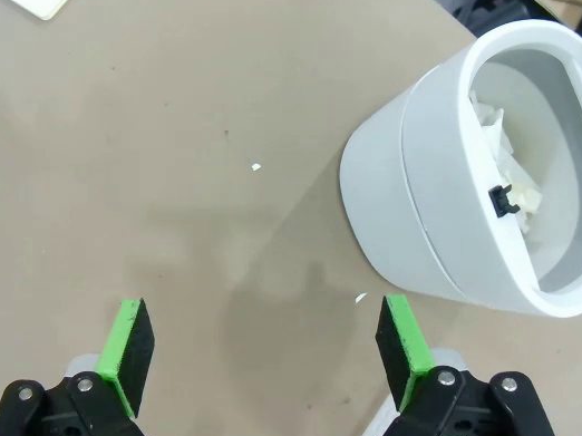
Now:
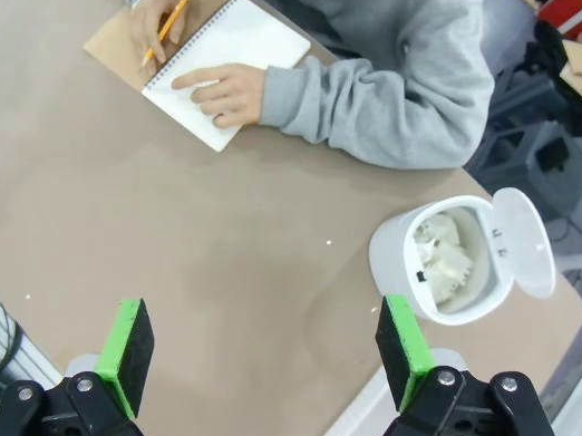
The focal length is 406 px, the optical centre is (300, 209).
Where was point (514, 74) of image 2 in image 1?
[473, 12]
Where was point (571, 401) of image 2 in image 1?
hidden
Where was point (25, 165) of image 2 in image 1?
out of view
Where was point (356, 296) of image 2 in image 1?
[318, 276]
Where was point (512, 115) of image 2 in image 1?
hidden
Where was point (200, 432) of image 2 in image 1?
out of view
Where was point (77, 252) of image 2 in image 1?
out of view
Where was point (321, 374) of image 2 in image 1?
out of view
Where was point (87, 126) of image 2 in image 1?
out of view
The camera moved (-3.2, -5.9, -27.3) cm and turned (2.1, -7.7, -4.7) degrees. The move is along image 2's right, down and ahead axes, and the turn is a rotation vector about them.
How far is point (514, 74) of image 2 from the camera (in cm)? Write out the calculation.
Same point in image 1: (473, 12)
Lens distortion: too large to triangulate
Depth by eye ≈ 152.1 cm
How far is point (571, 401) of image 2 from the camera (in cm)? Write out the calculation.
Same point in image 1: hidden, so can't triangulate
Depth by eye ≈ 135.1 cm
